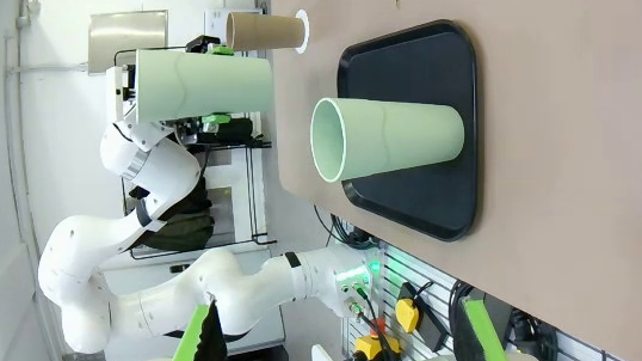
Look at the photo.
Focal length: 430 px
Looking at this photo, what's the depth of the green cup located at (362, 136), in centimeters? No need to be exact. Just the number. 41
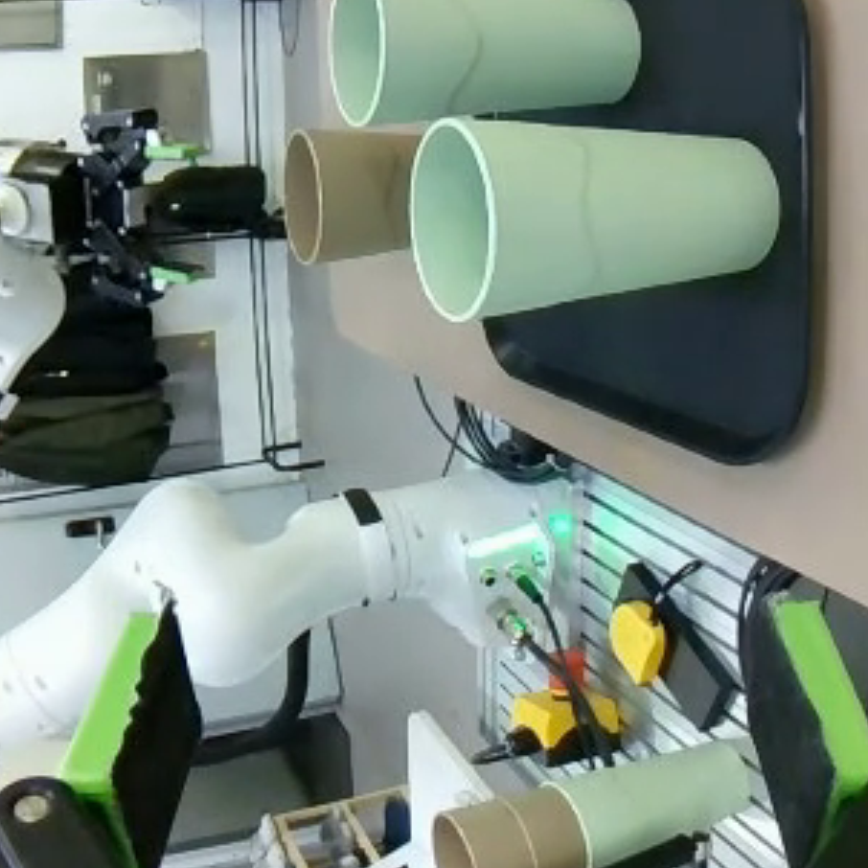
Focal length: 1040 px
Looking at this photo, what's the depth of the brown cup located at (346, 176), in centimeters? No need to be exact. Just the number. 62
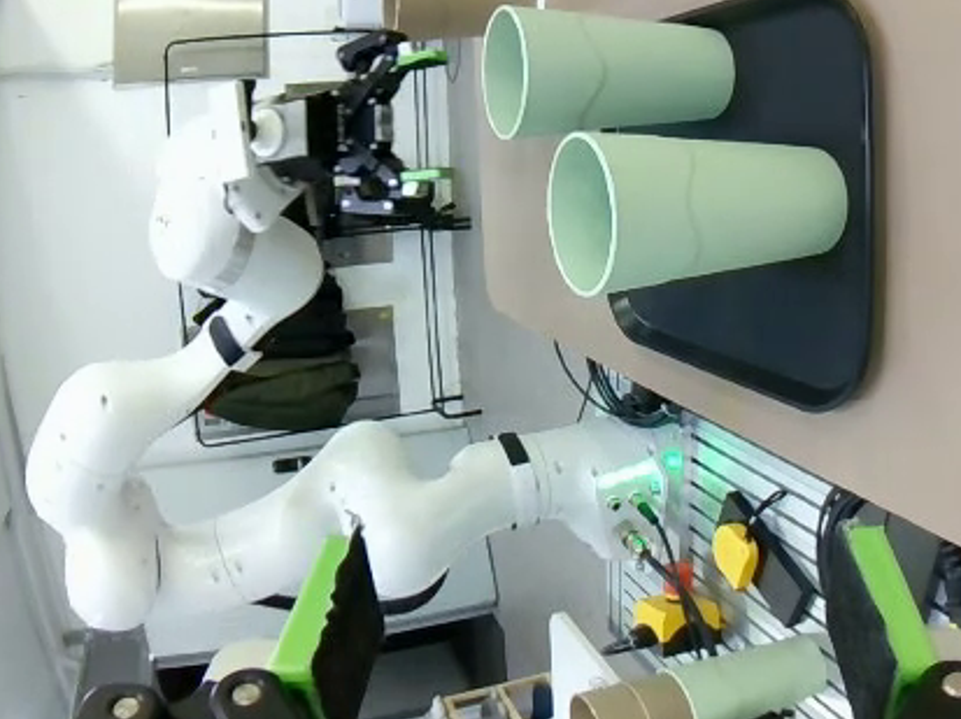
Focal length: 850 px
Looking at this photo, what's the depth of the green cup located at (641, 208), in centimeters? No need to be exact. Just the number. 41
